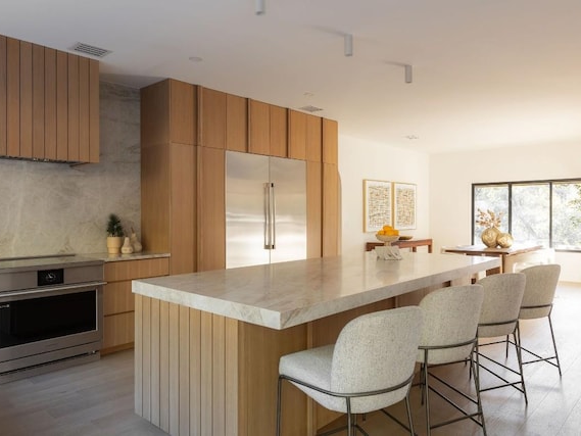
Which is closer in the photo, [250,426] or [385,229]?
[250,426]

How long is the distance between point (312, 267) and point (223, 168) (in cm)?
209

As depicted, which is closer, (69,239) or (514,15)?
(514,15)

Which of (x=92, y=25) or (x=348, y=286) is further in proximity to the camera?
(x=92, y=25)

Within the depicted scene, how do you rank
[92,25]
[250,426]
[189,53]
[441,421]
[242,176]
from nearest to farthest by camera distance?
1. [250,426]
2. [441,421]
3. [92,25]
4. [189,53]
5. [242,176]

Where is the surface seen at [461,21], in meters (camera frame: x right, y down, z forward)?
(1.19, -1.38, 3.14)

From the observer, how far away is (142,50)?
11.9 ft

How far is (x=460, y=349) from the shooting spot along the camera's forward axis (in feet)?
7.54

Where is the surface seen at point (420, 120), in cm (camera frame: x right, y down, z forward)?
(184, -138, 636)

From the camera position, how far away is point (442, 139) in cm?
790

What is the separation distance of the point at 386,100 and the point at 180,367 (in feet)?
13.2

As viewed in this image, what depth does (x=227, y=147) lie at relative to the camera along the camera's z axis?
4846 mm

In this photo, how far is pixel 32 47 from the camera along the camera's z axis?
137 inches

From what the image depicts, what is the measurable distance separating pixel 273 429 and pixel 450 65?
344cm

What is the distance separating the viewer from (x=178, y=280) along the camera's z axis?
8.03 ft

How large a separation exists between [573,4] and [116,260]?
3.91m

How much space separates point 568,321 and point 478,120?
9.45 ft

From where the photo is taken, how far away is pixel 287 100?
17.1 feet

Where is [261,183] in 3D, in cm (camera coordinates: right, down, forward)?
(-34, -41, 522)

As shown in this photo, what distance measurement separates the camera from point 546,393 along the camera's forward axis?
307 cm

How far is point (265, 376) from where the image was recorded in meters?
2.09

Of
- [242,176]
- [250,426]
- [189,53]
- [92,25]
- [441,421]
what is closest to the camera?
[250,426]

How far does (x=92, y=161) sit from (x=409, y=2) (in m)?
2.84
